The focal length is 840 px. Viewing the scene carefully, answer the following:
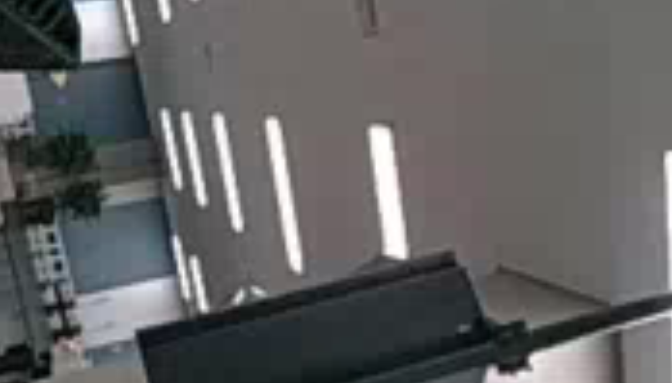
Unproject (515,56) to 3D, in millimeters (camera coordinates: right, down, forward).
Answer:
(653, -484, 3072)

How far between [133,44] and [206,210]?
5825mm

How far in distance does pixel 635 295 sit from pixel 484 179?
1.00 metres

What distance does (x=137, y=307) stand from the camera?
53.009 feet

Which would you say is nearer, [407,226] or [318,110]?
[407,226]

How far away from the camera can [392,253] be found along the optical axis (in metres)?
4.67

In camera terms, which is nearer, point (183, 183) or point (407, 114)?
point (407, 114)

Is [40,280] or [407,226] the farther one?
[40,280]

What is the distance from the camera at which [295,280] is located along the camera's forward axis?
7.11 meters

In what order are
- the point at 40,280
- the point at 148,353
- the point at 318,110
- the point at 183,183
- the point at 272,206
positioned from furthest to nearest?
the point at 40,280 > the point at 183,183 > the point at 272,206 > the point at 318,110 > the point at 148,353

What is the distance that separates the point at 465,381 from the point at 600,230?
1115mm

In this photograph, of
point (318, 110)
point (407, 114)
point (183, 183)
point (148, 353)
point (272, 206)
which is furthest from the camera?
point (183, 183)

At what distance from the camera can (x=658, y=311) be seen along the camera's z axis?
1.85 m

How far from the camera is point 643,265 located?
2.52 m

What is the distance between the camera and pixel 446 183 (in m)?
3.84

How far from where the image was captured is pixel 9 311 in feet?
35.21

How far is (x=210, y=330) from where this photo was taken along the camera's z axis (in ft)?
5.57

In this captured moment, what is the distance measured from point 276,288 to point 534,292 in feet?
16.24

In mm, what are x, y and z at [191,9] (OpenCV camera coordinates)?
(-1518, -1898, 9284)

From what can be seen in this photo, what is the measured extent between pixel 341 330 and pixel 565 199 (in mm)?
1406

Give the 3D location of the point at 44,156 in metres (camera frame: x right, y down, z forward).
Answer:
(-5.028, -0.561, 15.040)

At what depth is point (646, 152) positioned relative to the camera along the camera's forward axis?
2.44 m

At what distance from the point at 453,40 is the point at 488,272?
983mm
